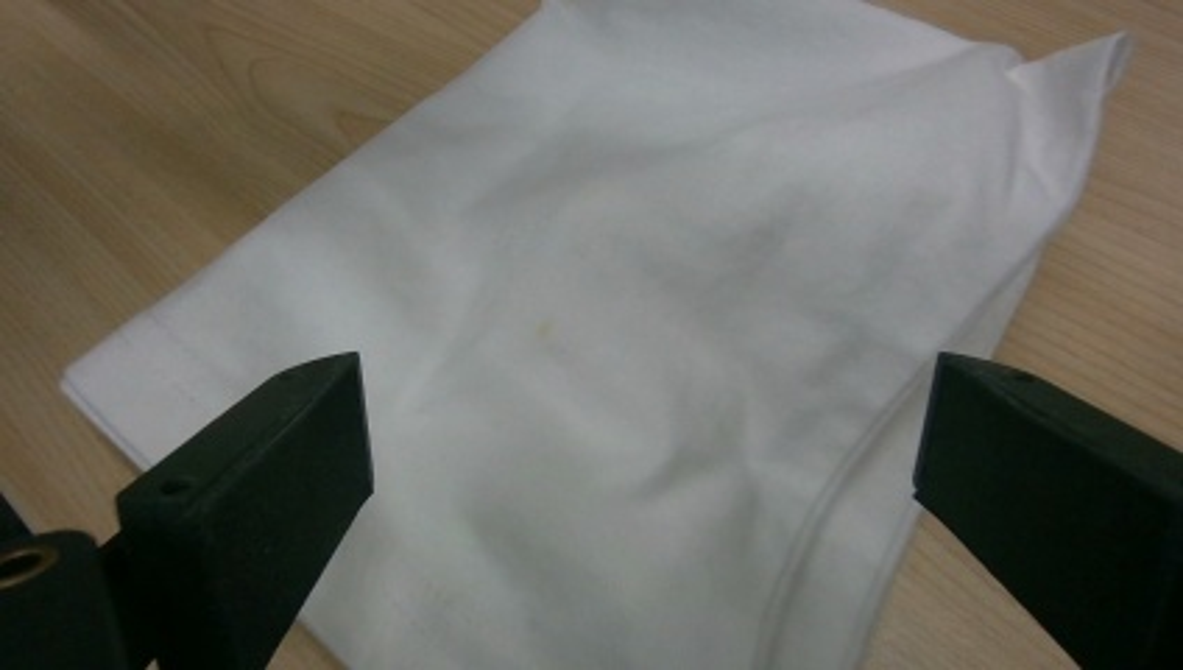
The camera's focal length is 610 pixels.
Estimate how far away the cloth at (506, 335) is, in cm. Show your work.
True size ≈ 23.2 cm
Edge pixels: (110, 335), (1000, 335)
Apparent size = 1000 − 110 = 890 px
Distance = focal length × true size / apparent size = 610 × 23.2 / 890 = 15.9 cm
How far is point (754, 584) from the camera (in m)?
0.130
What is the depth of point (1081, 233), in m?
0.174
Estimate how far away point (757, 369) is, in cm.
15.4
